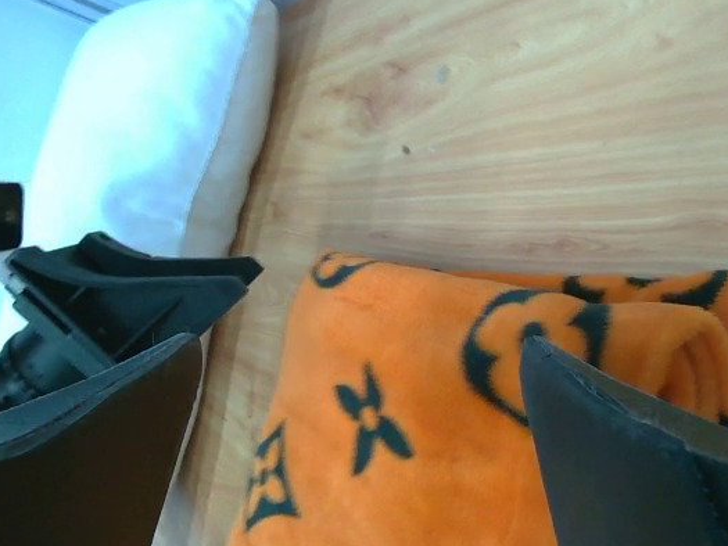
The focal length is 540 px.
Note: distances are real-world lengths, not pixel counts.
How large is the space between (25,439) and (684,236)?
219 mm

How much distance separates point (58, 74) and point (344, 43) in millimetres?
453

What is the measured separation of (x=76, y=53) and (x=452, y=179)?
0.485 meters

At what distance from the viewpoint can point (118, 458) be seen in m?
0.105

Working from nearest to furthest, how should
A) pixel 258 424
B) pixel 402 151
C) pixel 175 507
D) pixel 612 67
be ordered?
pixel 612 67
pixel 402 151
pixel 258 424
pixel 175 507

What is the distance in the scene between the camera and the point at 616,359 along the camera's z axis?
148 mm

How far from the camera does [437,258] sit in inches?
12.74

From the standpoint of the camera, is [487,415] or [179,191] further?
[179,191]

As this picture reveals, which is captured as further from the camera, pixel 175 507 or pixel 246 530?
pixel 175 507

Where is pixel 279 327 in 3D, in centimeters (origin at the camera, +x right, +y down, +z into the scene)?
(-7.4, 4.9, 48.0)

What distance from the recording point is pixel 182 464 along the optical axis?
615 mm

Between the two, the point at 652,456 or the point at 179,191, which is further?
the point at 179,191

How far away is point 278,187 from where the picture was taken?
21.28 inches

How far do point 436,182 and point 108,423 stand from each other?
0.882 feet

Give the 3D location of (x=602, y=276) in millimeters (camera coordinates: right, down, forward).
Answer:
(101, 1, 224)

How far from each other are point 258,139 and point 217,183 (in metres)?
0.068

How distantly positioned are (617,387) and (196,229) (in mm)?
489

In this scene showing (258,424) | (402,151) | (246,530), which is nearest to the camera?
(246,530)

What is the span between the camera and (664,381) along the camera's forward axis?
0.148 m

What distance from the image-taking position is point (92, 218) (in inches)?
19.67

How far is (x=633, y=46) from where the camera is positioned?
240 millimetres

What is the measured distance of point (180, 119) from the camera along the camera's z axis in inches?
19.66

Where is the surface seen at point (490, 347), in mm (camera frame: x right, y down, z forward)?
(44, 26, 185)
